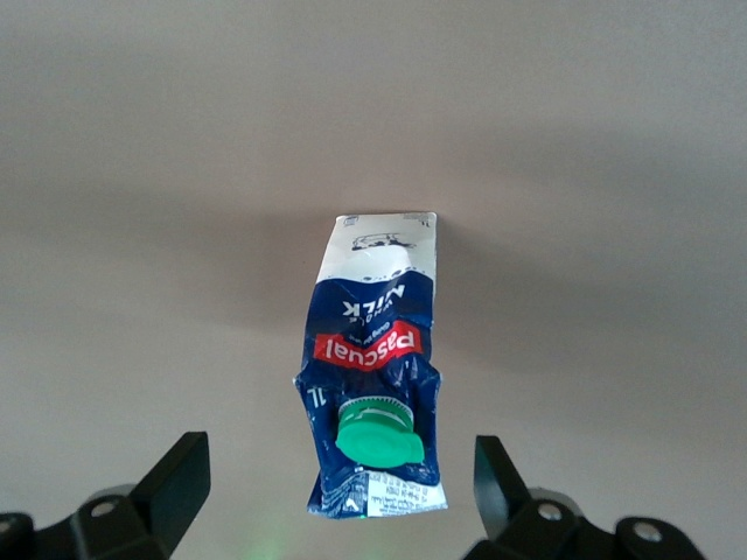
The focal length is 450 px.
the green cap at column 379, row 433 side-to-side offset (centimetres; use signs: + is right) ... 1.2
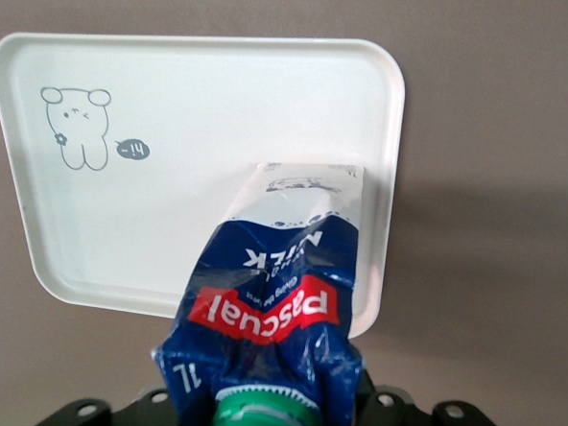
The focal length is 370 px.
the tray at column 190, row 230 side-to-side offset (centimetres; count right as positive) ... -8.5
